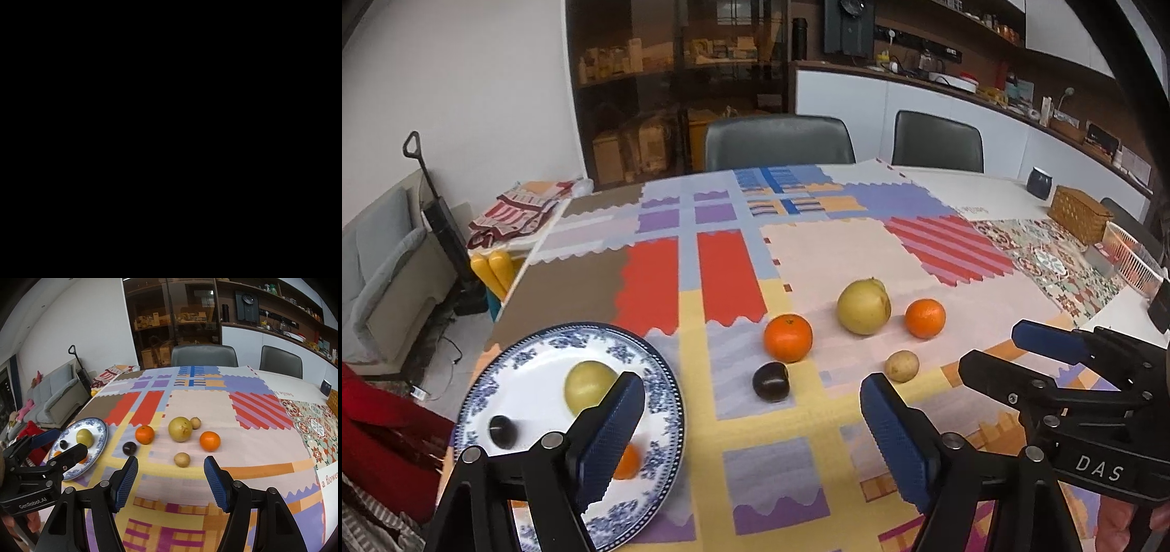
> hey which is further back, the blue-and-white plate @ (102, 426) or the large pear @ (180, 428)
The farther one is the blue-and-white plate.
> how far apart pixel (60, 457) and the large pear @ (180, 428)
Close to 7.7 in.
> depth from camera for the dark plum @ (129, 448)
Roughly 9.6 in.
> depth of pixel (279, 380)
Around 17.5 in.
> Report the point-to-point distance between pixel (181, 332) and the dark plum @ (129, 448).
Looks like 51.2 in.
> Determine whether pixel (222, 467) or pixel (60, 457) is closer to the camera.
It's pixel (60, 457).
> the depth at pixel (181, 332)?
42.6 in or so.
